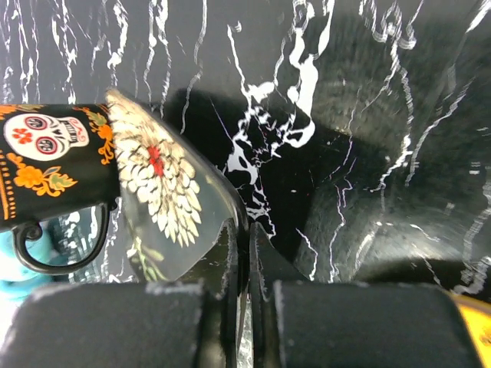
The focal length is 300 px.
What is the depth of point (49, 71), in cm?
35.6
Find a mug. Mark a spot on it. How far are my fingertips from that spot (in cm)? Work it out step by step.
Where the fingertips would meet: at (244, 226), depth ≈ 14.9 cm
Mug: at (58, 169), depth ≈ 24.1 cm
Forward = object depth - fingertip depth = 24.1 - 14.9 = 9.2 cm
Right of the fingertips ≈ -15.2 cm
Down from the fingertips ≈ -3.4 cm
Straight-line distance = √(forward² + right² + down²) = √(9.2² + (-15.2)² + (-3.4)²) = 18.1 cm
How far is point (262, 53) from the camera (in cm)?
18.4
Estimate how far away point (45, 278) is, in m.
0.500
